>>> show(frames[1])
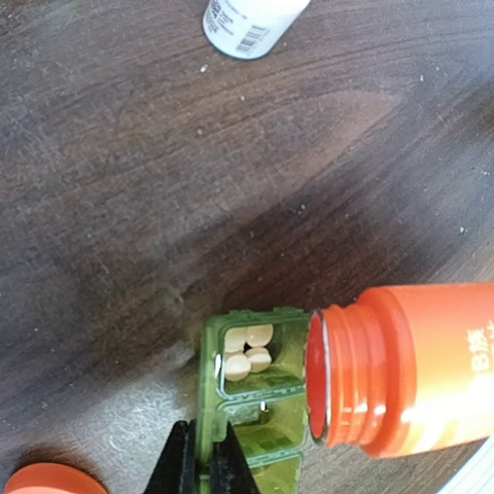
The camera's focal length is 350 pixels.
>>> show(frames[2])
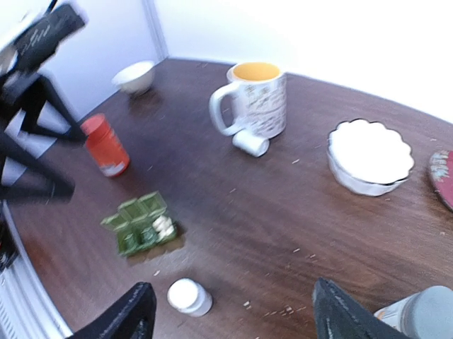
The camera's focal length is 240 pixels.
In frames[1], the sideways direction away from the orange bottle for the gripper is left.
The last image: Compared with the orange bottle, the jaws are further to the right in the image.
